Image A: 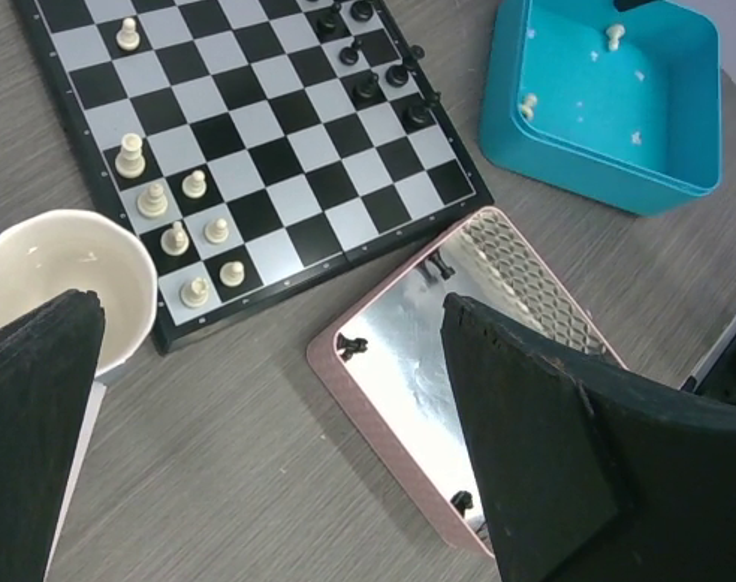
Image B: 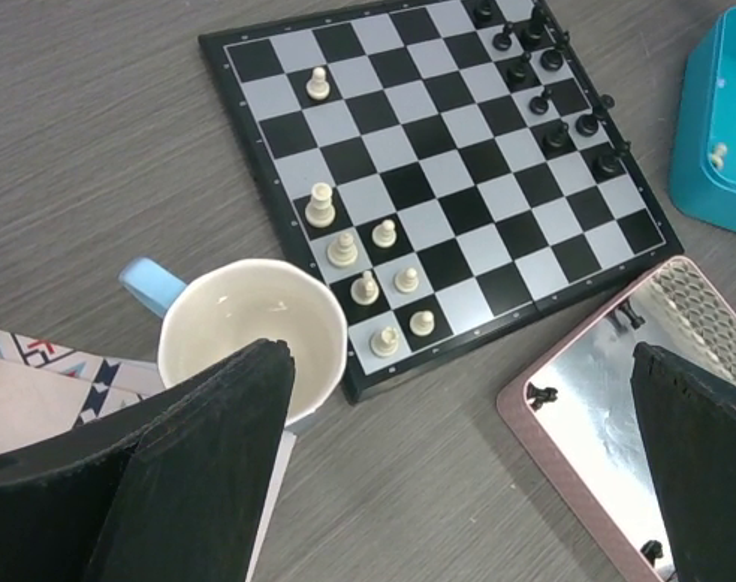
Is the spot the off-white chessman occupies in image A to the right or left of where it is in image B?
Left.
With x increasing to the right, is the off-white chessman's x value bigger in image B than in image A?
Yes.
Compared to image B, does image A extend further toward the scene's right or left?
Right.
